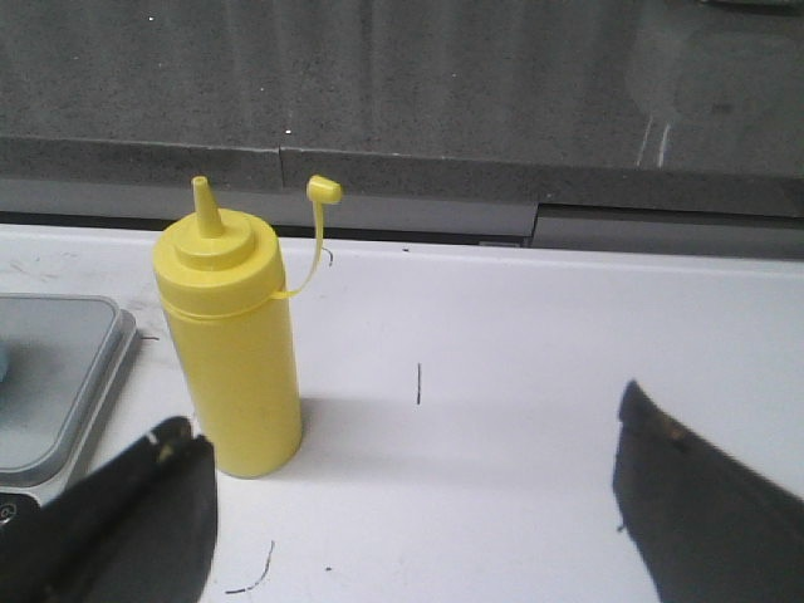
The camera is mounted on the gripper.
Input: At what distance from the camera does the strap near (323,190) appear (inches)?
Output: 9.8 inches
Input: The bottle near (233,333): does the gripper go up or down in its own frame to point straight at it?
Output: down
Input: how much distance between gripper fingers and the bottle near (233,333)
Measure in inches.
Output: 8.1 inches
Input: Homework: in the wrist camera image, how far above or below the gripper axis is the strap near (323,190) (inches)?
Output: up: 0.8 inches
